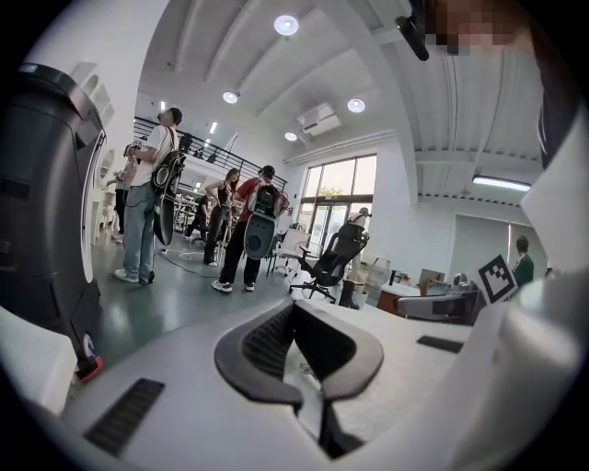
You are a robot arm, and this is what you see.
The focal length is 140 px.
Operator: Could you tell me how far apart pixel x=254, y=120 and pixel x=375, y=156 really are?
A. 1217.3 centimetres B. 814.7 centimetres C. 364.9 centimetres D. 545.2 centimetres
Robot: D
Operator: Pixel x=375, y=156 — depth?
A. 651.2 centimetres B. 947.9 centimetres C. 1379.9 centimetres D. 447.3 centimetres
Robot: D
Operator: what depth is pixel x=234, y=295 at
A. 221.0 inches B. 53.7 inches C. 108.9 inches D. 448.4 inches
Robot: B
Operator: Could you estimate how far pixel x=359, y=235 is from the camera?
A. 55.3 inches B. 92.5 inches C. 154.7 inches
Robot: A
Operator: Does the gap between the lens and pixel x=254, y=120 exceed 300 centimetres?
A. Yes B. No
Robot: A
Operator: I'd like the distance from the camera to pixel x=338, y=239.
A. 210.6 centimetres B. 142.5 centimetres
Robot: B
